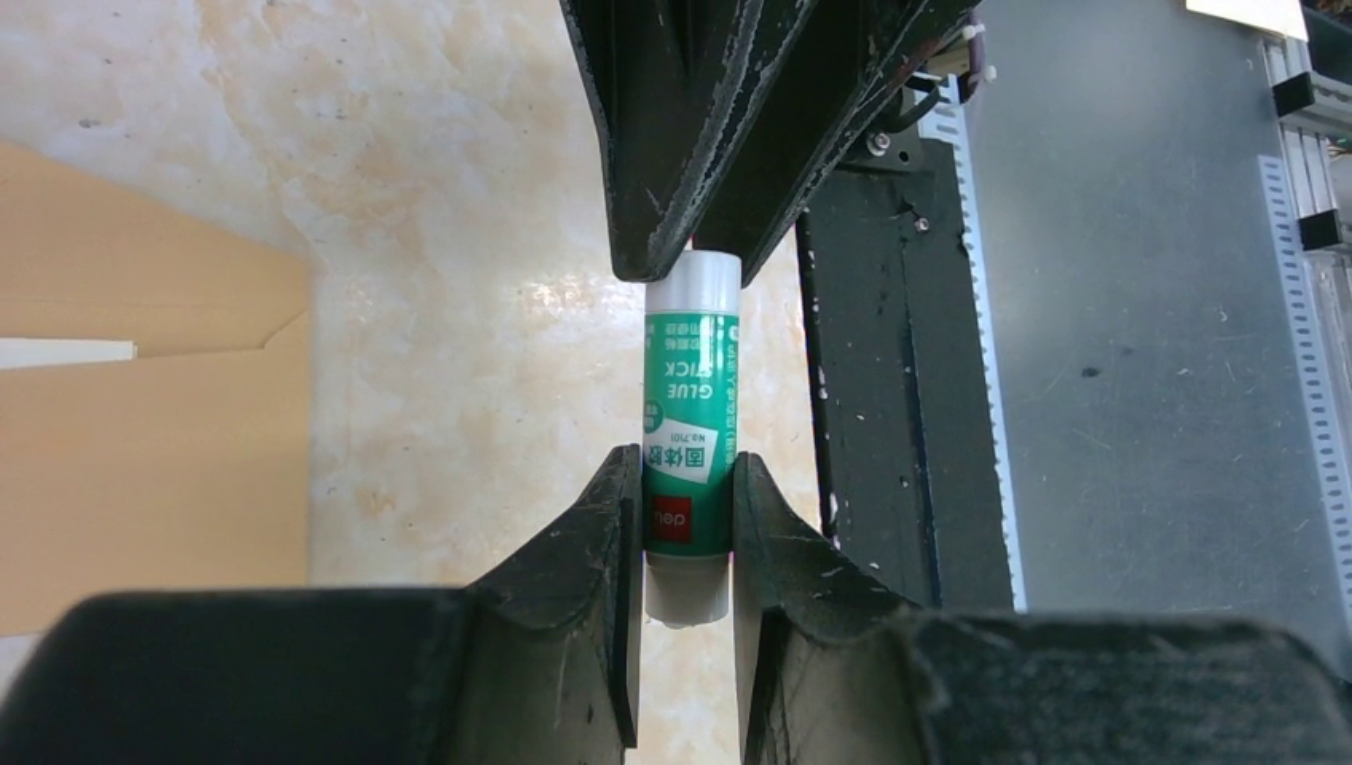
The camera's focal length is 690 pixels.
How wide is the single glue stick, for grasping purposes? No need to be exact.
~0.02 metres

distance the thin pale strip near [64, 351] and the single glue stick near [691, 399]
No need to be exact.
~0.24 metres

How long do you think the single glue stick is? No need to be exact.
~0.07 metres

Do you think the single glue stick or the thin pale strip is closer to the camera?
The single glue stick

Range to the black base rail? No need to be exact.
~0.38 metres

